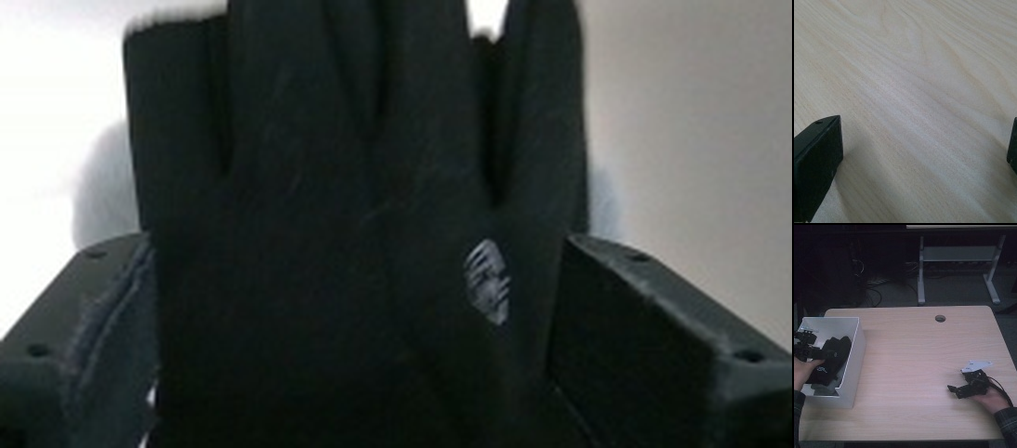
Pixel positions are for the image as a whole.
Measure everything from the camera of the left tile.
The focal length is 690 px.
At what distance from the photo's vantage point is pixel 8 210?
19.8cm

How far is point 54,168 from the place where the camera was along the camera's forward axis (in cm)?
20.5

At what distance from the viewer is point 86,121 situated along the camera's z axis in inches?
8.30

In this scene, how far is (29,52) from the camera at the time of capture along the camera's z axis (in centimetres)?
20.7

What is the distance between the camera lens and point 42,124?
0.682 feet

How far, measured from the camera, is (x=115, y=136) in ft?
0.69

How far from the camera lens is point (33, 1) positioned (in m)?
0.19

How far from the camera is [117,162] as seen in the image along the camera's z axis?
0.685 feet
